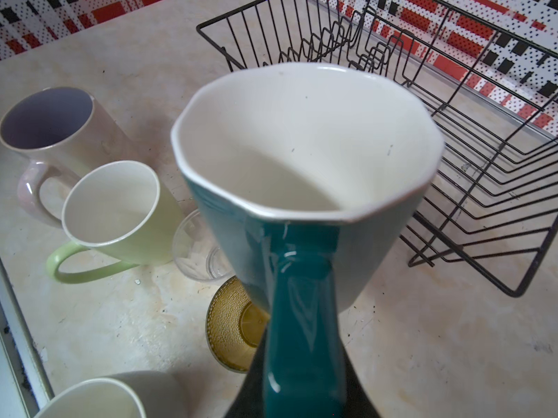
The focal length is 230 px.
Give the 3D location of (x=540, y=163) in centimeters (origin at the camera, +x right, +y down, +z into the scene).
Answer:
(42.3, -7.0, 34.1)

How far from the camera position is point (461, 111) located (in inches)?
15.57

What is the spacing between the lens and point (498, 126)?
37.7 centimetres

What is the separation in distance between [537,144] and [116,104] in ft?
2.379

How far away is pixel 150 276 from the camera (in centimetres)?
29.9

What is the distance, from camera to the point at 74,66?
0.475m

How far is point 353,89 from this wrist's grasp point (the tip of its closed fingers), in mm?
99

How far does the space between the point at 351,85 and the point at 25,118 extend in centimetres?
34.7

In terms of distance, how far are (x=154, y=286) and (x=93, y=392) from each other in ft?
0.388

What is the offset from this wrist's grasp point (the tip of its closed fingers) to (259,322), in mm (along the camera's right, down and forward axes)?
(-27, 71, 175)

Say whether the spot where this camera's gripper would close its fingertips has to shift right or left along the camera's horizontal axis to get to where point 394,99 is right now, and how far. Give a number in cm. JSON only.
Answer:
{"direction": "right", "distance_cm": 3.6}

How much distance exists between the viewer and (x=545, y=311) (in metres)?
0.255

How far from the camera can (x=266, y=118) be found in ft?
0.359

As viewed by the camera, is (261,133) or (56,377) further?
(56,377)

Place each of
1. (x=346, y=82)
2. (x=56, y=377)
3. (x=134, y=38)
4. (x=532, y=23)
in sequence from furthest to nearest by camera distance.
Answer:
1. (x=134, y=38)
2. (x=532, y=23)
3. (x=56, y=377)
4. (x=346, y=82)

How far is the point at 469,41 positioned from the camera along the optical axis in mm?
420

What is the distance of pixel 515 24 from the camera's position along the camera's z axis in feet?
1.177

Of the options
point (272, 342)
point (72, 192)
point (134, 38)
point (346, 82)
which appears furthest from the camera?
point (134, 38)

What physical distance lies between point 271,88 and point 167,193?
0.181 metres

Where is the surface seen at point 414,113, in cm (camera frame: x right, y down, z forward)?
(4.7, -3.1, 7.6)

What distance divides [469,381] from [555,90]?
18.94 inches

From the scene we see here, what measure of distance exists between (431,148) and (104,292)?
0.353 meters

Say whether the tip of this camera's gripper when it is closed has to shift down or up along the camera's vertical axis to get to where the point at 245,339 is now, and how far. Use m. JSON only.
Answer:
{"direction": "down", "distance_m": 0.084}

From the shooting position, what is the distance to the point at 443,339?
25.1cm

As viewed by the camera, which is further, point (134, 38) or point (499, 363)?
point (134, 38)

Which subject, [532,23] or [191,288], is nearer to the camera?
[191,288]

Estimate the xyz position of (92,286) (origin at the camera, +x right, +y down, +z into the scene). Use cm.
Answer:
(-21.7, 8.5, 29.8)
